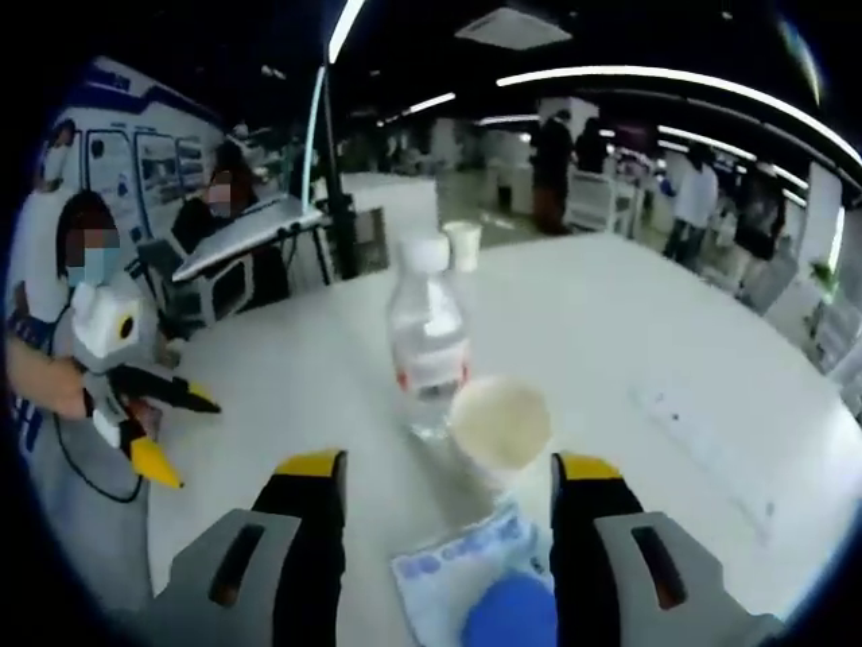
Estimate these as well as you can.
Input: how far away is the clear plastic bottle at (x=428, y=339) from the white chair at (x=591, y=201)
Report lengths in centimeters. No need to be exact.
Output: 258 cm.
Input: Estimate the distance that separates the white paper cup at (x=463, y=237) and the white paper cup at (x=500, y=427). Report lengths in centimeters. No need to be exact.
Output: 39 cm.
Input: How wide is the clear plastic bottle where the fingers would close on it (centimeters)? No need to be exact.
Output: 5 cm.
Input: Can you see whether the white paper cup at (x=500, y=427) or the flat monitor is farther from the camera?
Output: The flat monitor.
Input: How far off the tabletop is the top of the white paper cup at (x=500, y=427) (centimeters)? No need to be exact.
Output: 8 cm.
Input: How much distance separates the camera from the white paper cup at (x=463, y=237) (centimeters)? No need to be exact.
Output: 49 cm.
